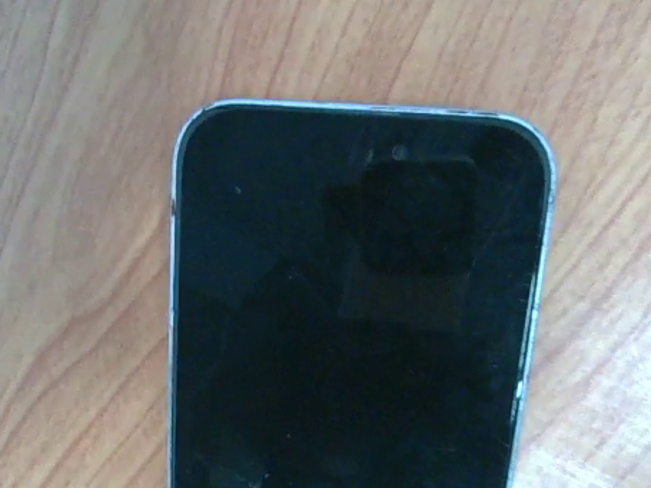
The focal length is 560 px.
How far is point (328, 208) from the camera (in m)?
0.107
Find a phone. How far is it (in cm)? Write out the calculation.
Pixel: (359, 245)
Edge pixels: (171, 387), (524, 391)
Apparent span = √((524 − 171)² + (391 − 387)²) = 353 px
Actual span ≈ 7.2 cm
Distance from the camera = focal length × actual span / apparent span = 560 × 7.2 / 353 = 11.4 cm
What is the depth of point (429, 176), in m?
0.104
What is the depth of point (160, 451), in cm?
12.9
